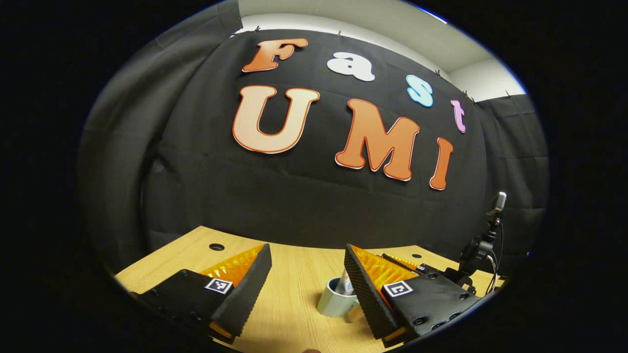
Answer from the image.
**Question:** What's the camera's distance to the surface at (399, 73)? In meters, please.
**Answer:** 0.628 meters

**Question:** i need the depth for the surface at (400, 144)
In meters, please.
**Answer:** 0.639 meters

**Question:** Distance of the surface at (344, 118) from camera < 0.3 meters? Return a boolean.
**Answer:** False

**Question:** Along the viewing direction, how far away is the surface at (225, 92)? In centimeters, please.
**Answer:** 51.5 centimeters

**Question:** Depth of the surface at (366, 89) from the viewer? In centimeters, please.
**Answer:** 60.1 centimeters

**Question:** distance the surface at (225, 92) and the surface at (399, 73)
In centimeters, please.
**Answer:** 91.5 centimeters

